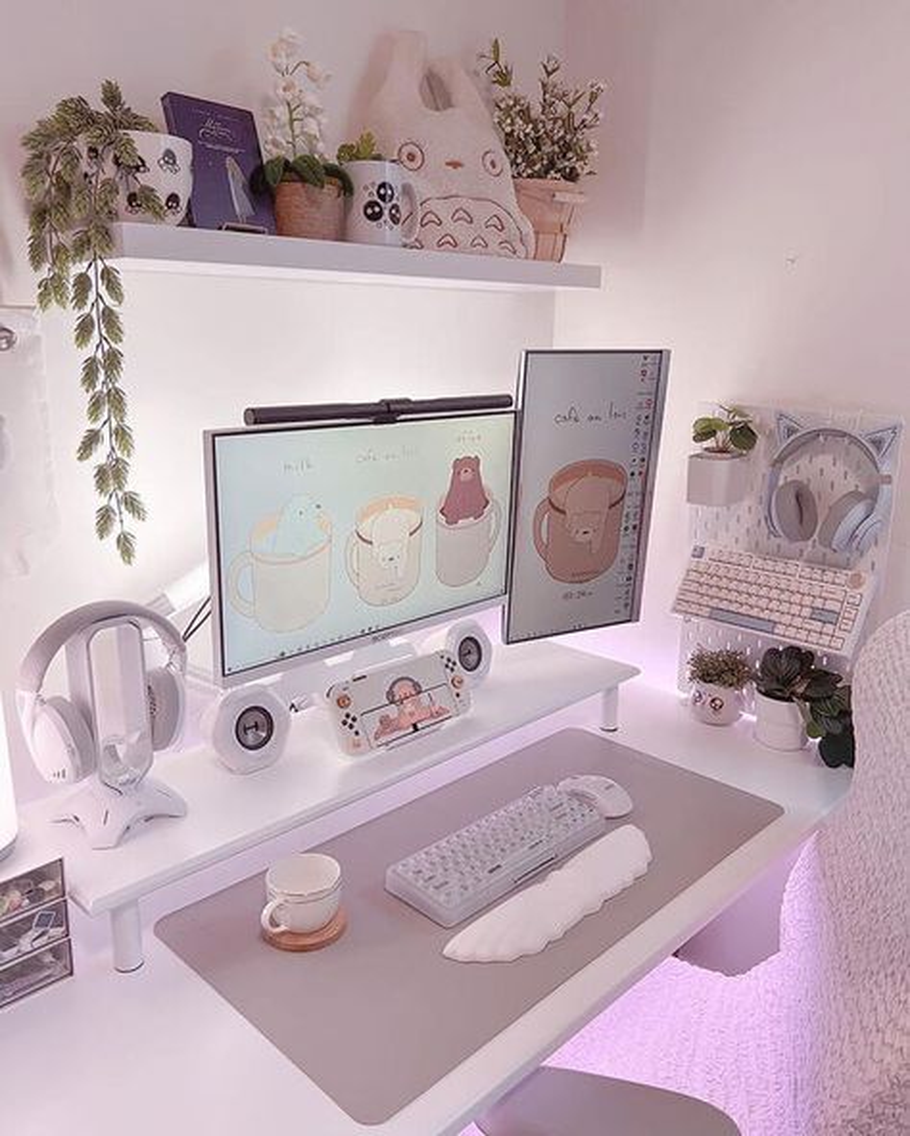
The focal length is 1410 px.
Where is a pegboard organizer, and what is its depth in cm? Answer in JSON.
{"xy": [824, 486], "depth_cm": 232.4}
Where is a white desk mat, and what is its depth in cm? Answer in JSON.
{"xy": [392, 948], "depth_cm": 177.2}
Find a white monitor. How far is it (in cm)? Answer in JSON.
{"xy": [352, 534], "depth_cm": 202.8}
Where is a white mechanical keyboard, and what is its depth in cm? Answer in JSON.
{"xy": [494, 854], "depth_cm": 190.1}
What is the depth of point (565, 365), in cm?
220.4
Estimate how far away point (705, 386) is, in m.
2.464
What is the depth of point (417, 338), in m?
2.390
